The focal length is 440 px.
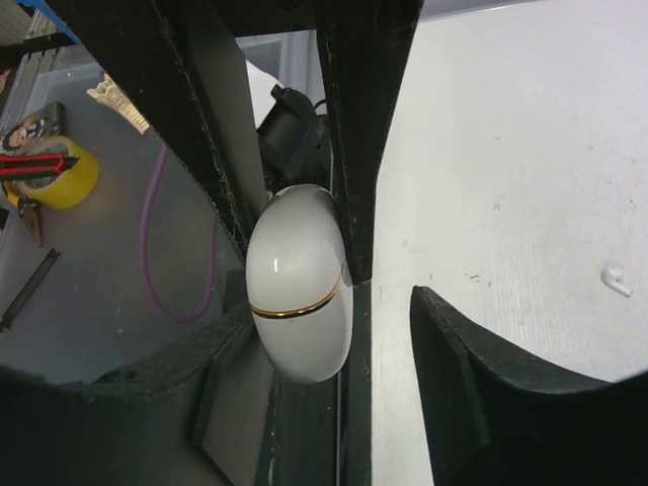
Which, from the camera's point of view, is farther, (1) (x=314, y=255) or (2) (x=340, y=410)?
(2) (x=340, y=410)

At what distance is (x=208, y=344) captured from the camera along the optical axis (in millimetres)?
94

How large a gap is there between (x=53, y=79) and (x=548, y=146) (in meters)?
0.791

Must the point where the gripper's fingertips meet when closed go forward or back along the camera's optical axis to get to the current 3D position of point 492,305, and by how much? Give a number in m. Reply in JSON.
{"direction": "forward", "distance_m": 0.276}

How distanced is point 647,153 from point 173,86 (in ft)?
1.669

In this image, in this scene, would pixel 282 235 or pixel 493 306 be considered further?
pixel 493 306

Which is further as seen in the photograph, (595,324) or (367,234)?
(595,324)

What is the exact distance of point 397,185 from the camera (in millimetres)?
508

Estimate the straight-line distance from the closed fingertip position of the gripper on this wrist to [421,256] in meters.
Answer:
0.332

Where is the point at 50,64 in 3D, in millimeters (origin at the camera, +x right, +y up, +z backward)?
(-478, 313, -795)

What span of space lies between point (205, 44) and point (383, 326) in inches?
15.31

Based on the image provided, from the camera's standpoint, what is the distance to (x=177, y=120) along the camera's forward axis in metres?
0.096

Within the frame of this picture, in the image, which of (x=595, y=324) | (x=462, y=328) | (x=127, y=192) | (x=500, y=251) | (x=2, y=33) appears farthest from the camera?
(x=2, y=33)

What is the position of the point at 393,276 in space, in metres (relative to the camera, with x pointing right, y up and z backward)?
(0.075, -0.036, -0.468)

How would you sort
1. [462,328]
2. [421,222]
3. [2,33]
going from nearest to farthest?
[462,328] → [421,222] → [2,33]

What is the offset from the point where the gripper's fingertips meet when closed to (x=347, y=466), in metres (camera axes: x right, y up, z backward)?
(0.016, -0.193, -0.264)

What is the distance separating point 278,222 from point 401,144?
1.462ft

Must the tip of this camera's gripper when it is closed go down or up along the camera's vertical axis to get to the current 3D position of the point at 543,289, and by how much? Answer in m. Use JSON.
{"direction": "down", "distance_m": 0.027}

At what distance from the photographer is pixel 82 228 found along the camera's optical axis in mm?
625

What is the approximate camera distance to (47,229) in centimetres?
64.3

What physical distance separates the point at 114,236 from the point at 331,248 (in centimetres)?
56.5

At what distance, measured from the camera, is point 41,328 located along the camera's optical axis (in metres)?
0.582

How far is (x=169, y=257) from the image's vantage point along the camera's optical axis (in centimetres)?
56.3

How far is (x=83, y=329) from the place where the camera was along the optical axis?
1.841 feet

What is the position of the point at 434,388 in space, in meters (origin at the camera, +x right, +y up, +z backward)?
(0.025, -0.033, -0.097)

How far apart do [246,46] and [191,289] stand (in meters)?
0.381

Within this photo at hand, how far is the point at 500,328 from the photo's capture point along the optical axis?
416mm
